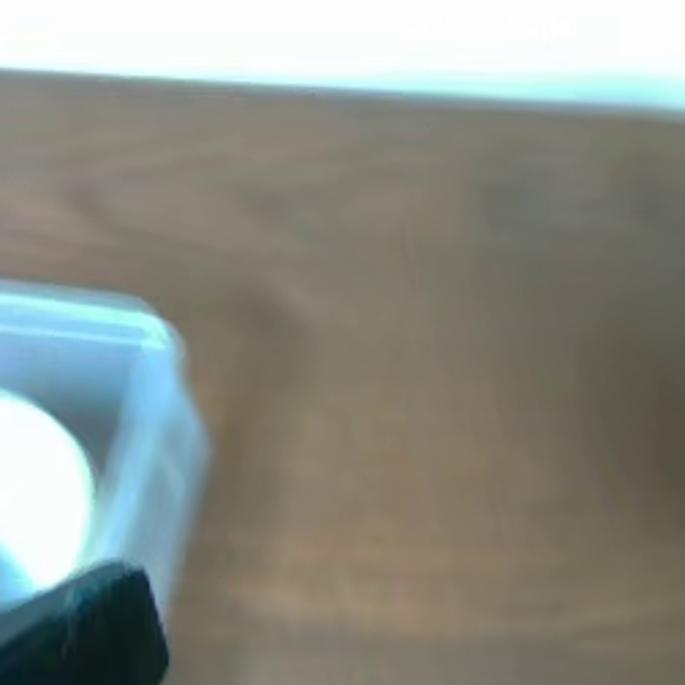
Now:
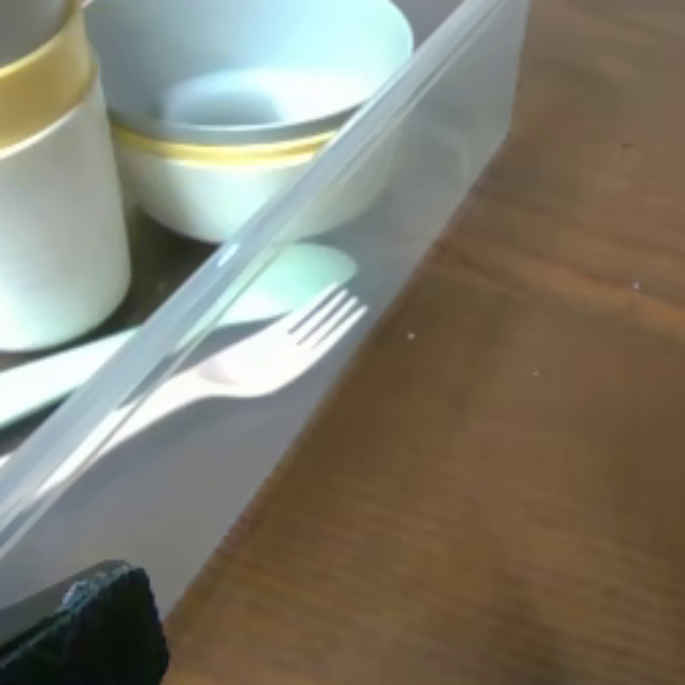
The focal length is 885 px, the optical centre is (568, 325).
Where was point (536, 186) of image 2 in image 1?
[245, 491]
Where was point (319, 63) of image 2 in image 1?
[9, 476]
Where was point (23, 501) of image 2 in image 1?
out of view
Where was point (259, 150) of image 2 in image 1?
out of view
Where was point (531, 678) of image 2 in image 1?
out of view
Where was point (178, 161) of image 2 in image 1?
out of view
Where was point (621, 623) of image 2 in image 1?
out of view
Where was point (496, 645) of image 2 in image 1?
out of view
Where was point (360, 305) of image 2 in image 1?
out of view
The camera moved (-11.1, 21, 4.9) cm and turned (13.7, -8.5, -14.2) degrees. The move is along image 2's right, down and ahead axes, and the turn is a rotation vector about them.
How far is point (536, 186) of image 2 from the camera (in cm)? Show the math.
Match in image 1: (245, 491)
Lens distortion: small
With the camera's turn undone = (245, 491) rotated by (-13.7, 8.5, 14.2) degrees = (313, 636)
Disparity in y = 636 − 186 = 450 px
Pixels from centre = 636 − 325 = 311 px
Depth = (focal length × move down − pixels from centre × move ahead) / disparity = (885 × 21 − 311 × 4.9) / 450 = (18585 − 1523.9) / 450 = 17061.1 / 450 = 37.9 cm
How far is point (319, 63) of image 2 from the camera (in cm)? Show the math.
Match in image 1: (9, 476)
Lens distortion: small
With the camera's turn undone = (9, 476) rotated by (-13.7, 8.5, 14.2) degrees = (111, 556)
Disparity in y = 556 − 63 = 493 px
Pixels from centre = 556 − 325 = 231 px
Depth = (focal length × move down − pixels from centre × move ahead) / disparity = (885 × 21 − 231 × 4.9) / 493 = (18585 − 1131.9) / 493 = 17453.1 / 493 = 35.4 cm
